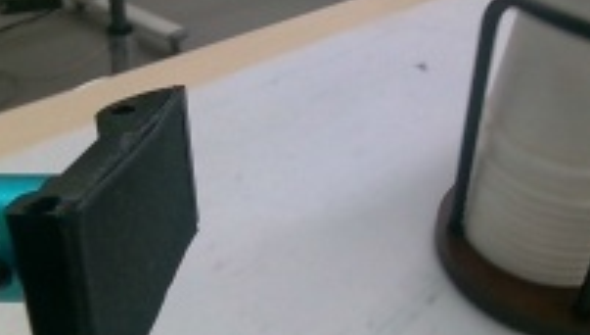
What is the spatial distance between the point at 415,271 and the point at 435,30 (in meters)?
0.261

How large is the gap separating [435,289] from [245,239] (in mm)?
88

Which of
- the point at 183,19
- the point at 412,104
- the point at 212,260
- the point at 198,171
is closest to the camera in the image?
the point at 212,260

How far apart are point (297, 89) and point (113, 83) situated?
0.121 m

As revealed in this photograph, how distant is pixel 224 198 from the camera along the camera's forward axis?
0.321m

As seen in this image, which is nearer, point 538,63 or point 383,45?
point 538,63

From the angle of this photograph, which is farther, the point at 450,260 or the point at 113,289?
the point at 450,260

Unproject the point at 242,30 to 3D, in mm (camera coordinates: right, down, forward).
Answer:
(-156, -418, 1948)

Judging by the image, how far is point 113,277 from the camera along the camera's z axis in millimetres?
79

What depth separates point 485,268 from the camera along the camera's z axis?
0.264 m

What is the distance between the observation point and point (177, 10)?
2054mm

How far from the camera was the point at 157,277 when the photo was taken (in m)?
0.093

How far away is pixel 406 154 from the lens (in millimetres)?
351

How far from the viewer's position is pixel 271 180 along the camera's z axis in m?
0.332

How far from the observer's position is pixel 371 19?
50.3cm

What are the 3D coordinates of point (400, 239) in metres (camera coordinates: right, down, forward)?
(0.050, 0.033, 0.297)

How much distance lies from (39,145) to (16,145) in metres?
0.012
